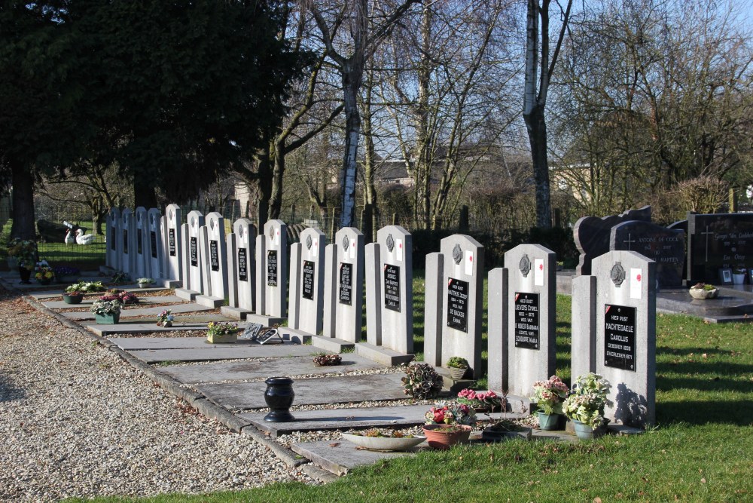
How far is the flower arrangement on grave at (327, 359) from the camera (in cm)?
991.4
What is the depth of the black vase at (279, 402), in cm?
702.3
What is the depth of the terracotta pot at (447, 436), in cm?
625.8
